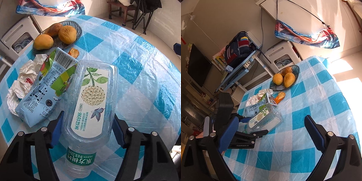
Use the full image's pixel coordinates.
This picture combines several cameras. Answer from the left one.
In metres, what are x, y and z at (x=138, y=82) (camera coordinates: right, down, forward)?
(0.092, -0.014, 0.144)

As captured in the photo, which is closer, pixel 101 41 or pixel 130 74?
pixel 130 74

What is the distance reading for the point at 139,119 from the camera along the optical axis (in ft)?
0.411

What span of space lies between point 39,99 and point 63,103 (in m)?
0.047

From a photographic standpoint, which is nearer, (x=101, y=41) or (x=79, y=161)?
(x=79, y=161)

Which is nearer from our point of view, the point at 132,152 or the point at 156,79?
the point at 132,152

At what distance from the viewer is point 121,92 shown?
0.143 m

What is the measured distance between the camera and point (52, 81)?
0.367ft

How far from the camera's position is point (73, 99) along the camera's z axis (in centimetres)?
8.9

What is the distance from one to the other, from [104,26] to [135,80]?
0.608 feet

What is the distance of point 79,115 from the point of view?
0.274 ft

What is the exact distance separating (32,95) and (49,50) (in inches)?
5.54

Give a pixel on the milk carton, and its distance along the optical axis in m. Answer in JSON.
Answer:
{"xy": [47, 89], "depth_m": 0.111}

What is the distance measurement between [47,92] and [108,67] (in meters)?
0.090

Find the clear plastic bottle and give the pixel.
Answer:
(90,97)

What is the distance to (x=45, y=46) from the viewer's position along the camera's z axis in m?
0.176

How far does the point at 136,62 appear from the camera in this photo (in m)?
0.156

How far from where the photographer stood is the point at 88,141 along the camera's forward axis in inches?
2.99

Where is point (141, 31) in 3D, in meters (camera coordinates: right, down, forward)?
(0.672, -0.768, 0.767)
